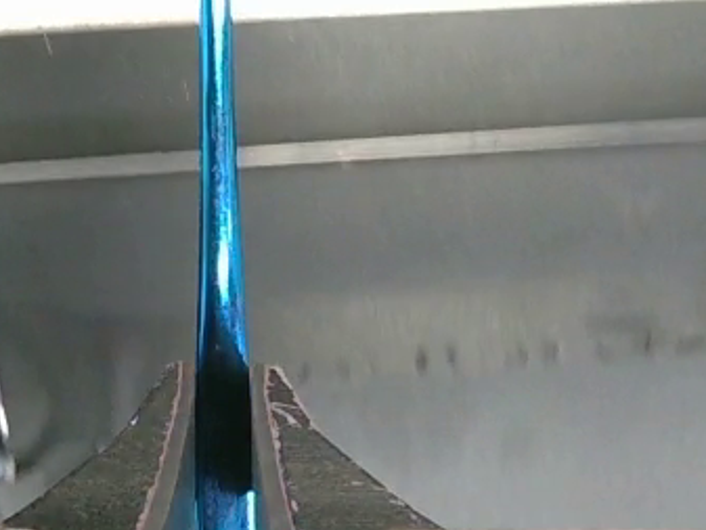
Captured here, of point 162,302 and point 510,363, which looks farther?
point 510,363

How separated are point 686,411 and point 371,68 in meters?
0.14

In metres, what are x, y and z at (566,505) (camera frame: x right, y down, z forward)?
(0.063, 0.072, 0.255)

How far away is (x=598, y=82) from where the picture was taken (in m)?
0.23

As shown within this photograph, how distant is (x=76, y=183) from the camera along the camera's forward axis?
0.21m

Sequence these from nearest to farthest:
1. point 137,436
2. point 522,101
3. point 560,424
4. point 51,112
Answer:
point 137,436
point 51,112
point 522,101
point 560,424

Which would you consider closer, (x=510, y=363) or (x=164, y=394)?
(x=164, y=394)

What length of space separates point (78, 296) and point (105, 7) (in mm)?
75

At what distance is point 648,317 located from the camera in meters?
0.24

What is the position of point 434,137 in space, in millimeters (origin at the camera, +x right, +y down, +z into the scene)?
(21, -34, 223)

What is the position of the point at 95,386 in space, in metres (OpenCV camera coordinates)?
(-0.072, 0.034, 0.221)

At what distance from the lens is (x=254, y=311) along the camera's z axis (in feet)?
0.73

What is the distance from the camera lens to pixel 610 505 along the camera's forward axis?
257 mm

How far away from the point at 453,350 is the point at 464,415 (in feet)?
0.07

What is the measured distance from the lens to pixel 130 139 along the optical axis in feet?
0.69

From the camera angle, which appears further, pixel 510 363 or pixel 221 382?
pixel 510 363

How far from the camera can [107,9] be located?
0.20m

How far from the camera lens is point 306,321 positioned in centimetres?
22.7

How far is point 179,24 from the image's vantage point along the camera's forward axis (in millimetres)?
205

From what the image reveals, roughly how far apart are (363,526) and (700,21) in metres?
0.19

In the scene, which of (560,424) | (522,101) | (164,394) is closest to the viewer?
(164,394)
